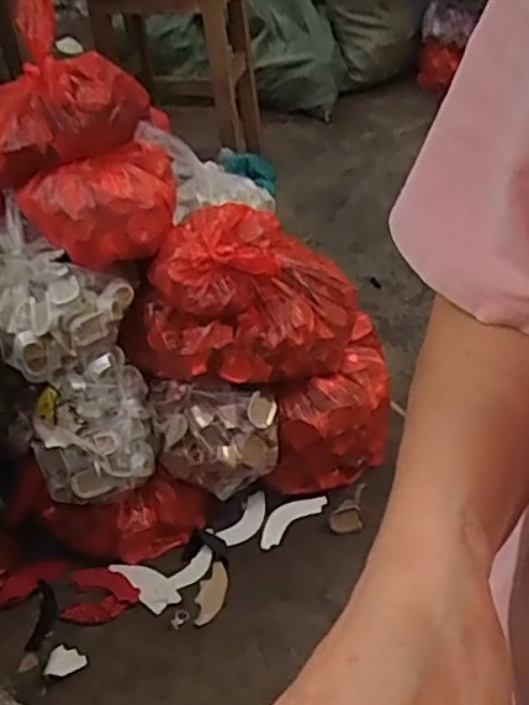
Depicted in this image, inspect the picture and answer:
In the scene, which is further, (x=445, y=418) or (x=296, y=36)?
(x=296, y=36)

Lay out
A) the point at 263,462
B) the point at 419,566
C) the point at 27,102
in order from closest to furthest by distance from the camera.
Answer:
the point at 419,566 → the point at 27,102 → the point at 263,462

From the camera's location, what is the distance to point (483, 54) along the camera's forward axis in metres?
0.28

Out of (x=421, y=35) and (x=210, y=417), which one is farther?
(x=421, y=35)

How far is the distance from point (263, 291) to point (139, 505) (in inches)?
14.77

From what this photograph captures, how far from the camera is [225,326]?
1040 millimetres

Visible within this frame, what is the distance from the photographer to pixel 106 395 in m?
1.04

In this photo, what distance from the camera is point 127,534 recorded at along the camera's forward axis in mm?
1073

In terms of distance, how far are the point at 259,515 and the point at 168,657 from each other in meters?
0.27

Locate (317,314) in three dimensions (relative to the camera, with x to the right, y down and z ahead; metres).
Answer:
(0.082, -0.056, 1.128)

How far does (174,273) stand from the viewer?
1.01 metres

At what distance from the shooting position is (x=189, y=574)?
1.08 metres

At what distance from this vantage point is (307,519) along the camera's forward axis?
1.16 meters

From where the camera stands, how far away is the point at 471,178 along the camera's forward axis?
11.14 inches

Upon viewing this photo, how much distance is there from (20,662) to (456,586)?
37.49 inches

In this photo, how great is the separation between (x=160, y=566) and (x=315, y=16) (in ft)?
7.31

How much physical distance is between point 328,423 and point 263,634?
0.34m

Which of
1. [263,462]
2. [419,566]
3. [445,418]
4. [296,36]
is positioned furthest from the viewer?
[296,36]

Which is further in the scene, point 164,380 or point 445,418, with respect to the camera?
point 164,380

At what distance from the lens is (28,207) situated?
1.04 metres

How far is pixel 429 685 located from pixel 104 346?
906mm

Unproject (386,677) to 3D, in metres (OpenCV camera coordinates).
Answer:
(0.033, 0.086, 0.183)

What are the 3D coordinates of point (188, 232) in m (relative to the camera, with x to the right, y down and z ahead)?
(-0.109, -0.169, 1.057)
